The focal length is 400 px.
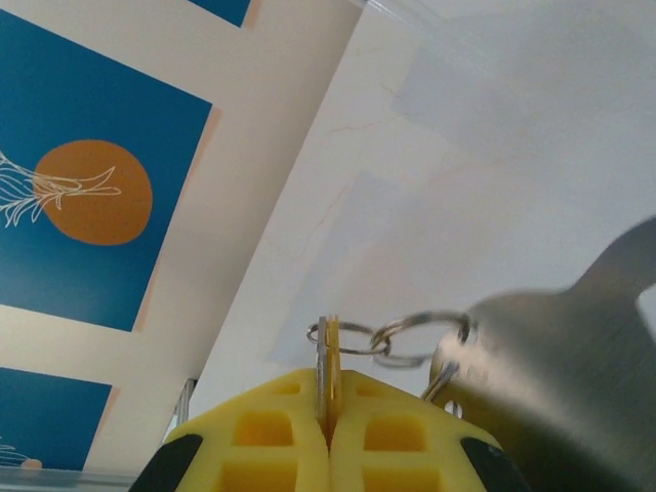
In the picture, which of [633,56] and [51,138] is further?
[51,138]

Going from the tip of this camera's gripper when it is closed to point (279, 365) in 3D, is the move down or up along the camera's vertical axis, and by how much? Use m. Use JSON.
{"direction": "down", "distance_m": 0.083}

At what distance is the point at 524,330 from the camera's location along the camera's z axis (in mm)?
168

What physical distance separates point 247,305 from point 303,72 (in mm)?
348

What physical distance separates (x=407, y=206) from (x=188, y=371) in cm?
63.7

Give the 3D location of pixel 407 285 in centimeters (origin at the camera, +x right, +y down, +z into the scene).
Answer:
(5.0, 2.4, 24.9)

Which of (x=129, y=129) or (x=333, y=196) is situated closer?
(x=333, y=196)

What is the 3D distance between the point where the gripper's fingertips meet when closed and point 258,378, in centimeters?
36.2

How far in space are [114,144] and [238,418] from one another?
60.3cm

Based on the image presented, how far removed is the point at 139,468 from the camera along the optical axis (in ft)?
2.748

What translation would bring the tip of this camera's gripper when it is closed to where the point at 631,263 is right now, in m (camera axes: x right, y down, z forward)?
(0.105, -0.027, 0.044)

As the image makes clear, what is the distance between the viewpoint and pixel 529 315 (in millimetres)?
168

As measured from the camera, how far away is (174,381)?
2.505ft

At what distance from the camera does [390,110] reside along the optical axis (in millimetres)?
350

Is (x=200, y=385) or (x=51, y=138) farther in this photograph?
(x=200, y=385)

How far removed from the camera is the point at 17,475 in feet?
2.482

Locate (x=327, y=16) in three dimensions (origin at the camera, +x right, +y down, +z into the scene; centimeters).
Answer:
(0.2, -32.4, 56.6)

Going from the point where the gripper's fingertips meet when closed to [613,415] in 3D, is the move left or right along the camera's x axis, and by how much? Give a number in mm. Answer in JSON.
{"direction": "right", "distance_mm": 92}

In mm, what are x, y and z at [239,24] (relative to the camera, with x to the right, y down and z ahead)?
(-118, -302, 544)

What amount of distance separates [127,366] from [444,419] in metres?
0.782

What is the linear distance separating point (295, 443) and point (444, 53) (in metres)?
0.305

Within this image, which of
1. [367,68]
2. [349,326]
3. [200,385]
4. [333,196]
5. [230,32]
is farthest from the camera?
[200,385]

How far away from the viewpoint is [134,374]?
73.6 cm

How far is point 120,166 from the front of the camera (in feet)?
1.914

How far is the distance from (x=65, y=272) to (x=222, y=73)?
394 millimetres

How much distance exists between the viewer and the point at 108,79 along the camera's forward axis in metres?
0.535

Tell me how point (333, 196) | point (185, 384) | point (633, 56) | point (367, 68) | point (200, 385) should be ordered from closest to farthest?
1. point (633, 56)
2. point (333, 196)
3. point (367, 68)
4. point (200, 385)
5. point (185, 384)
